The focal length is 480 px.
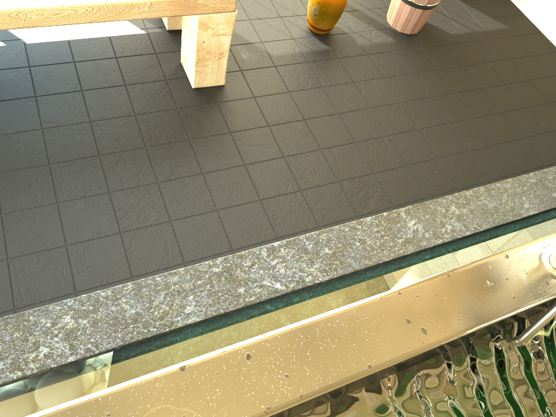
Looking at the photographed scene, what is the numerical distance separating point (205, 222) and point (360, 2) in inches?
60.4

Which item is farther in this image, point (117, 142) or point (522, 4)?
point (522, 4)

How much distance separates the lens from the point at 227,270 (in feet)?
4.54

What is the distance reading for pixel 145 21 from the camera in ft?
6.66

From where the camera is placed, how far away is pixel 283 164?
1.75m

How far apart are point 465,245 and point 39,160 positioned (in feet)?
4.80

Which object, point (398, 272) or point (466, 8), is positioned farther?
point (466, 8)

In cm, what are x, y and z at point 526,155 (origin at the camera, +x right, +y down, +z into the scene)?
(105, -19, 203)

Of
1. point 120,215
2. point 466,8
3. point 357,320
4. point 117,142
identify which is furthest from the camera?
point 466,8

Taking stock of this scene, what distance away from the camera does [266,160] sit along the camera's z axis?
1.74 meters

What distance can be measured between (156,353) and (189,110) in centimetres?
91

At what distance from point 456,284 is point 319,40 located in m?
1.71

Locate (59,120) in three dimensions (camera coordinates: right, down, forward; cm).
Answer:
(-75, -28, 166)

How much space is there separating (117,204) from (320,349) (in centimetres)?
108

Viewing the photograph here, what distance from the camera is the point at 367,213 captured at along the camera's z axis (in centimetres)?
170

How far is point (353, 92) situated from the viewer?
2.04 meters

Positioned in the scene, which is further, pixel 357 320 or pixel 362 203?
pixel 362 203

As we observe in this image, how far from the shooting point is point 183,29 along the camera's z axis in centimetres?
180

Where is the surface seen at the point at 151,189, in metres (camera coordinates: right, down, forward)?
(-0.42, -0.04, 1.58)

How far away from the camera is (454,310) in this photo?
2.24 ft

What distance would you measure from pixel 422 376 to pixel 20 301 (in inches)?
42.4

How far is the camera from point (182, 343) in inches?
51.6

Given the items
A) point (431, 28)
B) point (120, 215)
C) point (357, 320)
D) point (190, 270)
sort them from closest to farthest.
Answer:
point (357, 320) → point (190, 270) → point (120, 215) → point (431, 28)
